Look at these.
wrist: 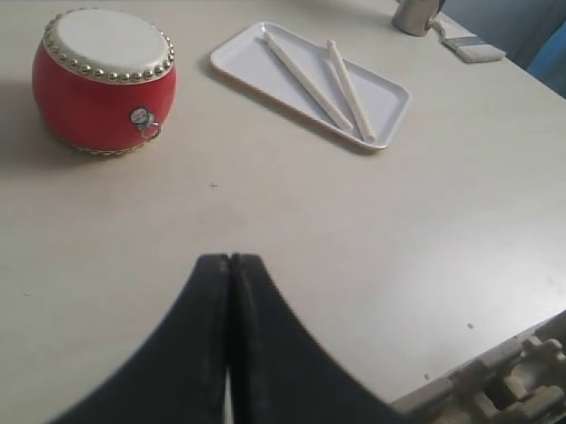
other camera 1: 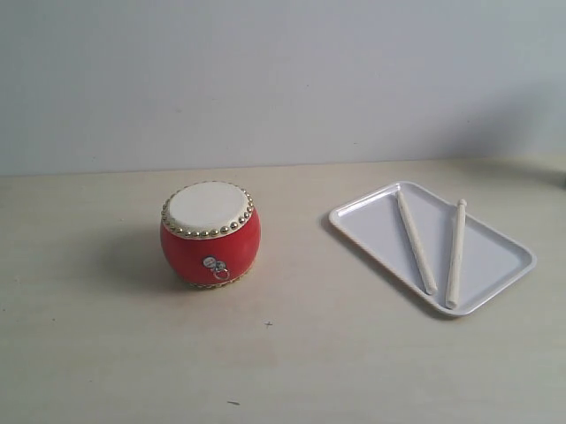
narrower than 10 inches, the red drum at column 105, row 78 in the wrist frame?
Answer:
yep
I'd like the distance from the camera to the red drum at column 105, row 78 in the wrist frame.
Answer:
18.4 inches
